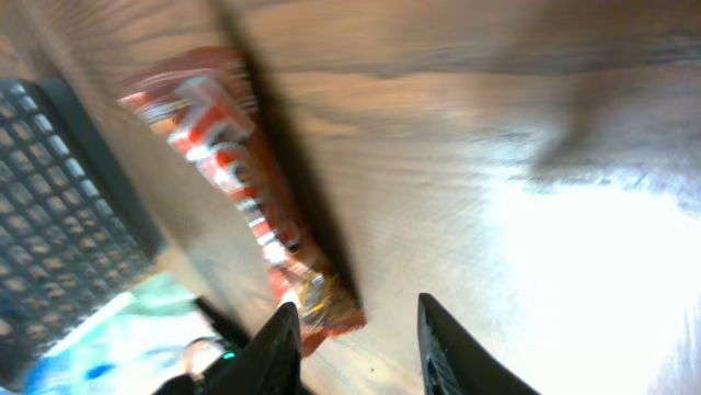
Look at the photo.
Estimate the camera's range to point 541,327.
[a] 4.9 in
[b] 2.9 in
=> a
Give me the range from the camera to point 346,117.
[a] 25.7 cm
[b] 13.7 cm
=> b
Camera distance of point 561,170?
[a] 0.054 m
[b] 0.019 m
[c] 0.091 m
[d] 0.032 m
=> c
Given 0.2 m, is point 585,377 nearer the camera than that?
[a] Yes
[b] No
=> a
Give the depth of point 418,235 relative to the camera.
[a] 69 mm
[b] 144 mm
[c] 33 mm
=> b
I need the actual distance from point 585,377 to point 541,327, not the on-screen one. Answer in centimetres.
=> 2.3 cm
